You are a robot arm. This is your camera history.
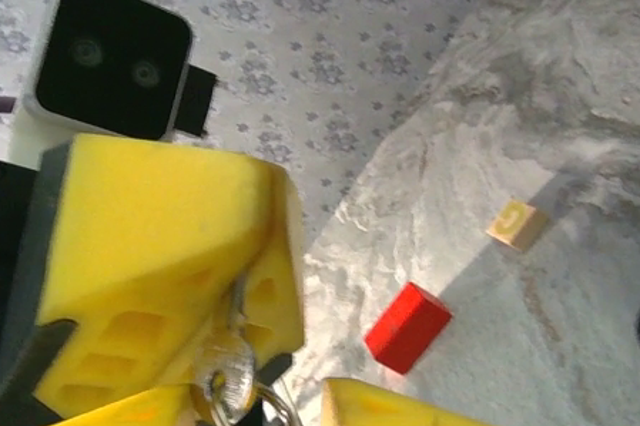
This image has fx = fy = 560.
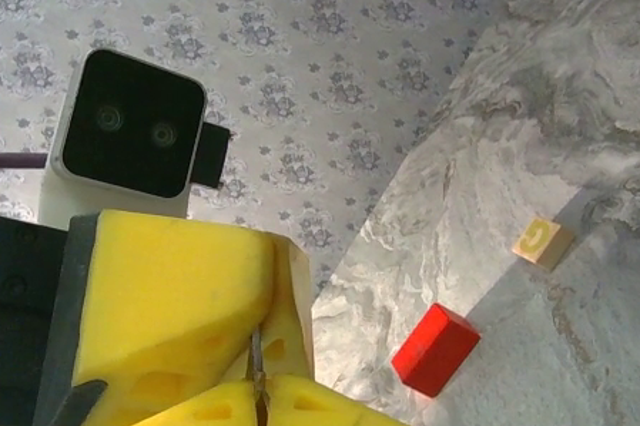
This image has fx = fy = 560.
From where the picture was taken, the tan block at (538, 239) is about 37.7 cm away.
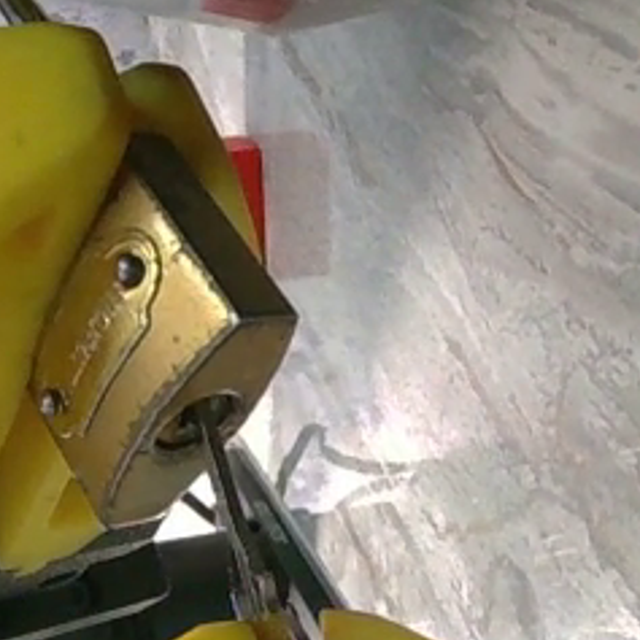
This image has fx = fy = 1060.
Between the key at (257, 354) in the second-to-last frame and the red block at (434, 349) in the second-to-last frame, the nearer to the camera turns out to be the key.
